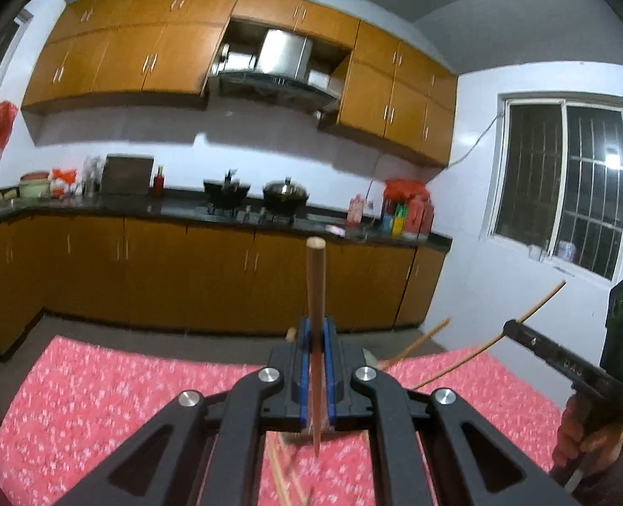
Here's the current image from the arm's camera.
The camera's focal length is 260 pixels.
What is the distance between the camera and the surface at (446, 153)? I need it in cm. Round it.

195 cm

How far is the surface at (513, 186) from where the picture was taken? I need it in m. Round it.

1.50 m

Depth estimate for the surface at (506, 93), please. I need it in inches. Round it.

52 in

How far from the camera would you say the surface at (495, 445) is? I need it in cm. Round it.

4 cm

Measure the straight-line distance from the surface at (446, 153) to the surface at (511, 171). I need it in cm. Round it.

63 cm

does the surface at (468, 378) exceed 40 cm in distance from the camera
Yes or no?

yes

